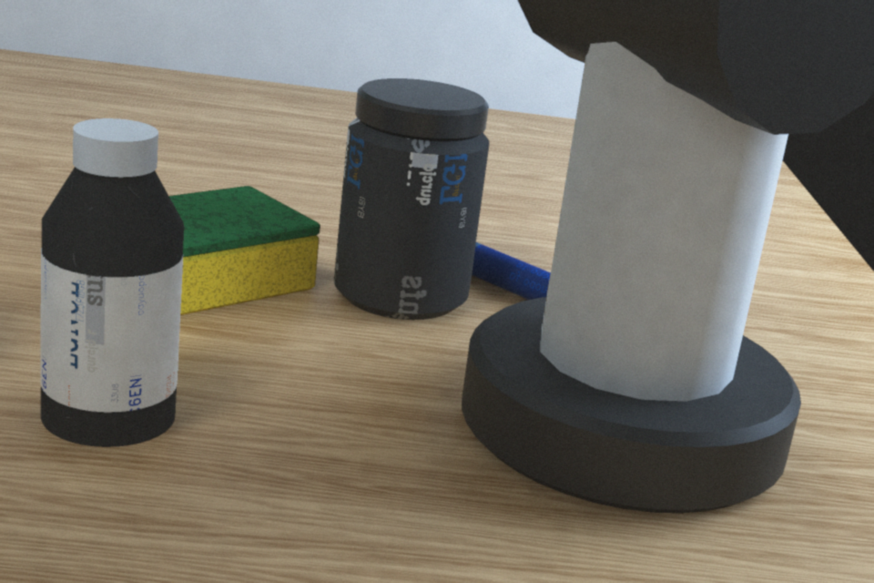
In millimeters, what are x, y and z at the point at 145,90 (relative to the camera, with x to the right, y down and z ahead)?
(-223, -154, 982)

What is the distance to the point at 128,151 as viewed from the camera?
454 mm

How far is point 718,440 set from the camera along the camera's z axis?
47.8 cm

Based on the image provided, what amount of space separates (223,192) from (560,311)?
0.232 meters

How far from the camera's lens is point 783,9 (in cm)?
42.3

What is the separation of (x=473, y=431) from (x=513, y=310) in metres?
0.069

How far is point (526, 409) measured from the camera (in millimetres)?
489

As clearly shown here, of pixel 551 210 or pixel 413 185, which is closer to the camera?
pixel 413 185

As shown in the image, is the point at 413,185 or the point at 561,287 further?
the point at 413,185

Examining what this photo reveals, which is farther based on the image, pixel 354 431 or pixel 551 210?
pixel 551 210

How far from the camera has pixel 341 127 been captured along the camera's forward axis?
0.949 metres

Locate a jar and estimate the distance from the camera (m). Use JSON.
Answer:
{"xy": [411, 198], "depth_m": 0.601}

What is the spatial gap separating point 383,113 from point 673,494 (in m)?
0.225

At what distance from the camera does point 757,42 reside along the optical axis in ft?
1.384

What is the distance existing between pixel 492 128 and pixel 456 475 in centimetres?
54.2

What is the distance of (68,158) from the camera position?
0.806 m

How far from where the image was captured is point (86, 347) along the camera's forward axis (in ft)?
1.538

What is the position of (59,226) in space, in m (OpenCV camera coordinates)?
(-0.135, -0.023, 0.459)
